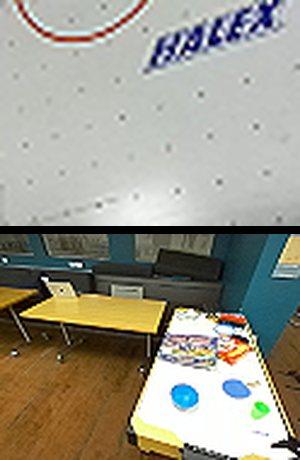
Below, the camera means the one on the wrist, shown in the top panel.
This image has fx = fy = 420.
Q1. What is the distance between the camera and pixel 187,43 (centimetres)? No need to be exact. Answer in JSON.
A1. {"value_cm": 22}

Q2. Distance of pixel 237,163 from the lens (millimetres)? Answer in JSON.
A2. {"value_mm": 202}

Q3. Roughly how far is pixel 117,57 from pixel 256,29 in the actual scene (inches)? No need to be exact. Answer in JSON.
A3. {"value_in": 3}

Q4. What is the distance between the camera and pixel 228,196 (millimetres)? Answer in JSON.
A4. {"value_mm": 201}

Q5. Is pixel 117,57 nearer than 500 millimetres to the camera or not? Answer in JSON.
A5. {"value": true}

